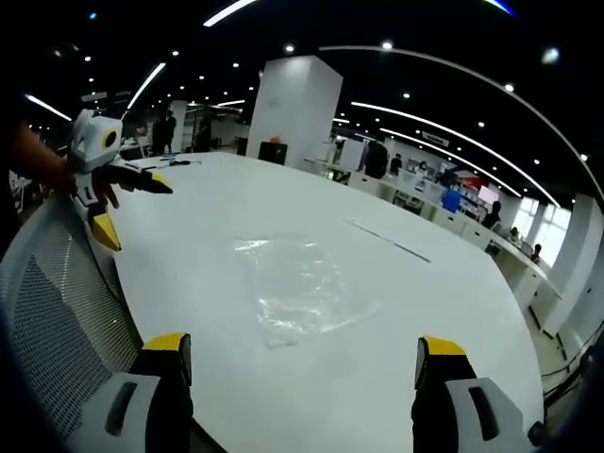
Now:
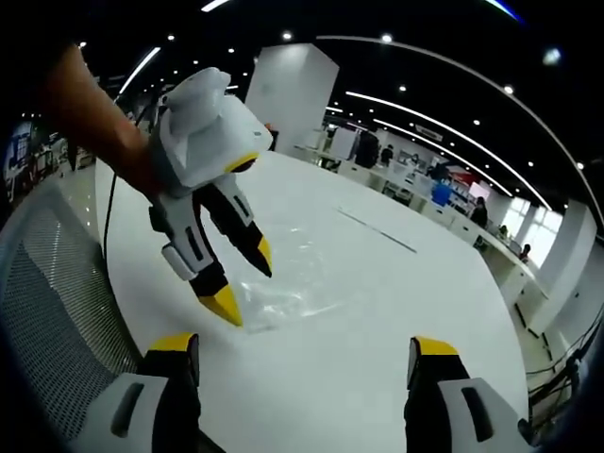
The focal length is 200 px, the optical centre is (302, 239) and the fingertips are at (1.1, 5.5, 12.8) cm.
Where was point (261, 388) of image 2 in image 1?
[281, 400]
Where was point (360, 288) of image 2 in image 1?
[375, 300]
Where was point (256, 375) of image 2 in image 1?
[276, 388]
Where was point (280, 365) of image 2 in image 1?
[300, 378]
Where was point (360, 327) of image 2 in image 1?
[376, 338]
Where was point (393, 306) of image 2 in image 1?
[407, 316]
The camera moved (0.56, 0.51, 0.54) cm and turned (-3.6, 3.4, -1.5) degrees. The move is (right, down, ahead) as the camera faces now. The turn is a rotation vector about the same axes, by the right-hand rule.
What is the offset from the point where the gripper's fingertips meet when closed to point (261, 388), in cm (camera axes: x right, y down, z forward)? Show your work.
Same point in image 1: (281, 400)
Lens distortion: too large to triangulate
Estimated depth ≈ 14.3 cm
Right of the camera ≈ -3.7 cm
Down from the camera ≈ 13.7 cm
Offset = (right, down, depth) − fingertips = (-3.7, 13.7, 14.3) − (1.1, 5.5, 12.8) = (-4.8, 8.2, 1.5) cm
Between the fingers? no
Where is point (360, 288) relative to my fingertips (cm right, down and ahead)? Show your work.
Same point in image 1: (375, 300)
Lens distortion: small
Without the rotation = (375, 300) rotated by (3.6, -3.4, 1.5) degrees = (359, 287)
Disparity in x = 359 − 360 = -1 px, too small to triangulate
Estimated depth ≈ 31.2 cm
Right of the camera ≈ 9.5 cm
Down from the camera ≈ 8.1 cm
Offset = (right, down, depth) − fingertips = (9.5, 8.1, 31.2) − (1.1, 5.5, 12.8) = (8.4, 2.6, 18.4) cm
Between the fingers? no
